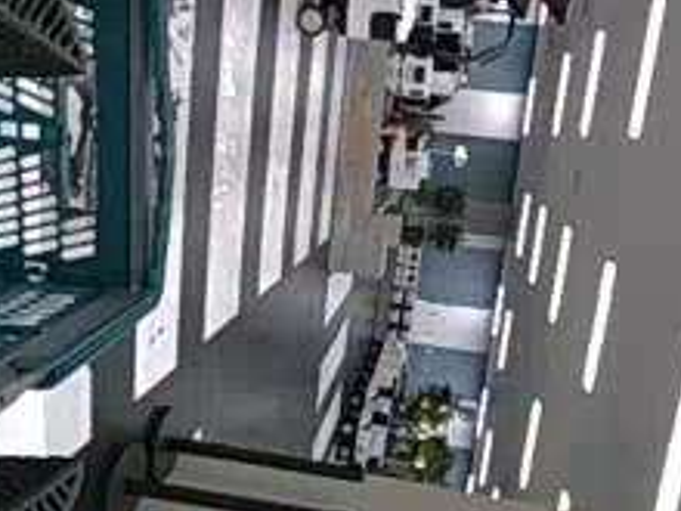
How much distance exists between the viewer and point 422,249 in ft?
46.713

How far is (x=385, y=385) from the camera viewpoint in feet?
35.129

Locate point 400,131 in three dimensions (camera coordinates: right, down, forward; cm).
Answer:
(80.7, -166.2, 907.6)

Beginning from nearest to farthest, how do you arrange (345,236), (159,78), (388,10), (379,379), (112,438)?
(159,78) → (112,438) → (388,10) → (345,236) → (379,379)

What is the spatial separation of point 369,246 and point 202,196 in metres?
3.969

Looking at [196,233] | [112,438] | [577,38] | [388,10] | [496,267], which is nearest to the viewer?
[112,438]

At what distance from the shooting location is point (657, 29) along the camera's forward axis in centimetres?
574.0

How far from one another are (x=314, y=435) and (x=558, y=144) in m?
5.504

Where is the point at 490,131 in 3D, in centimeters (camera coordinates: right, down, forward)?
(306.1, -252.8, 1379.7)

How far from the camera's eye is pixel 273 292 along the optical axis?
4.600 m

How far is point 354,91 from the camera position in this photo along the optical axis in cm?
673.6

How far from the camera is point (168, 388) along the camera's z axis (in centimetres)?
289.3

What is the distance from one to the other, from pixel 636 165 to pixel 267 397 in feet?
12.189

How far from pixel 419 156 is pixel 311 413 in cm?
406.2

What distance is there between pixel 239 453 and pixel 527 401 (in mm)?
7294

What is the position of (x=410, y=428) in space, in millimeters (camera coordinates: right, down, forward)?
(1103, 2768, 10659)

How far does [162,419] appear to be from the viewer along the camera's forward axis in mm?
2814

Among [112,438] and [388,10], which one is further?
[388,10]

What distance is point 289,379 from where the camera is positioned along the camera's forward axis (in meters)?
5.491

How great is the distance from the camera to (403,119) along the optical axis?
9.672m

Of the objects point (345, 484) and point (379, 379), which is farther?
point (379, 379)

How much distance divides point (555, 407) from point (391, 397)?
3213mm

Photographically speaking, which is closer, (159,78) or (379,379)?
(159,78)
